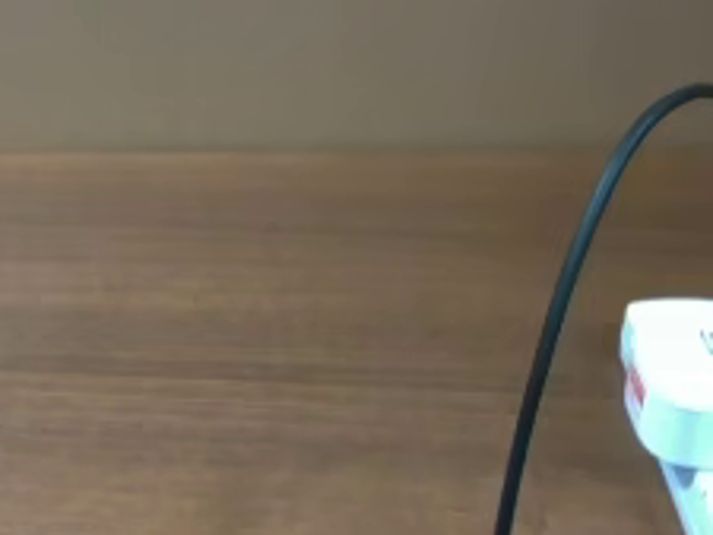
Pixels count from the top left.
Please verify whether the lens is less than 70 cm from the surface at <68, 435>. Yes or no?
yes

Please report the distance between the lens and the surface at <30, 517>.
about 35.9 cm

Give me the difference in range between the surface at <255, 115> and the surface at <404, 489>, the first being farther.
about 25.1 cm

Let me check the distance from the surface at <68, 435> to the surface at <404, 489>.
about 13.0 cm

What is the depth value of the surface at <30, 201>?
about 57.3 cm

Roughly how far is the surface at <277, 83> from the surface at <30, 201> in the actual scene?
about 16.4 cm

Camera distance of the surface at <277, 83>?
about 62.0 cm

